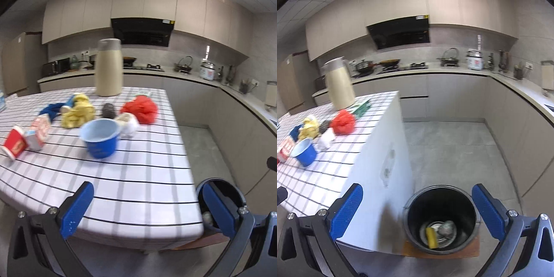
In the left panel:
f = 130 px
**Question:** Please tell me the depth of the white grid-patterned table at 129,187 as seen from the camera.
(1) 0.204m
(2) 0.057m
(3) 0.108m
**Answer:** (1)

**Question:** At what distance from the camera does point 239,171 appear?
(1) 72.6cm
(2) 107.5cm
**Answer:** (2)

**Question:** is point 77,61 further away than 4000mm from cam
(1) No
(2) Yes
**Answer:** (1)

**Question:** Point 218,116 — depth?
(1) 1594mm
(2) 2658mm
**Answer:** (1)

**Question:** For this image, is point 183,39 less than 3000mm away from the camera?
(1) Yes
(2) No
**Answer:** (1)

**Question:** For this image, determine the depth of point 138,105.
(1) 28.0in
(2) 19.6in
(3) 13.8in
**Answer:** (3)

